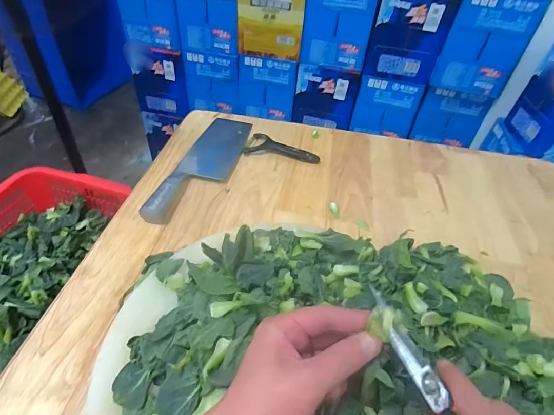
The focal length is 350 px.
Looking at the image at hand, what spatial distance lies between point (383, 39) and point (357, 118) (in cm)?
29.7

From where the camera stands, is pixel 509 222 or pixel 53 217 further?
pixel 53 217

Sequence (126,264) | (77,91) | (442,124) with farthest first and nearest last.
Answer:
(77,91) > (442,124) > (126,264)

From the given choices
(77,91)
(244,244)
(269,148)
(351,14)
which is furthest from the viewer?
(77,91)

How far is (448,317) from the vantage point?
0.351 metres

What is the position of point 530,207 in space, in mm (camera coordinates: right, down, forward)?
(442, 0, 616)

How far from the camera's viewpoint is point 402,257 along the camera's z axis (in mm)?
433

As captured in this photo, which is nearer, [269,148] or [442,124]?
[269,148]

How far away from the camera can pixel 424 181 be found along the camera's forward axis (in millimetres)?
642

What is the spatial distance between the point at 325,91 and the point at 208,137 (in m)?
0.769

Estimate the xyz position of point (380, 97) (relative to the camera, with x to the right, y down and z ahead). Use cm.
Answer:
(38.4, -40.9, 130.2)

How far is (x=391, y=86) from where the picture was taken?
4.153 feet

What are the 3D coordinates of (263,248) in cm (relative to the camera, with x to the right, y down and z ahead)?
(-1.7, 5.1, 44.2)

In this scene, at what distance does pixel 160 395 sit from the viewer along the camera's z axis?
1.021 feet

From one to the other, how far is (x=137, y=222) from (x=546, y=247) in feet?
2.078

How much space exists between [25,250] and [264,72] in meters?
0.972

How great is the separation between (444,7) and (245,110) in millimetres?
770

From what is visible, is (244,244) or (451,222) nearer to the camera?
(244,244)

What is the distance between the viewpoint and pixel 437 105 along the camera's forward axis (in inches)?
50.04

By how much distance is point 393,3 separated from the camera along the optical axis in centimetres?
108.5

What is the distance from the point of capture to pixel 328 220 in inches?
22.03

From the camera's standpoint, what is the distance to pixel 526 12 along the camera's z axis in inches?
39.71

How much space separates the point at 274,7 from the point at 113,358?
1156 mm
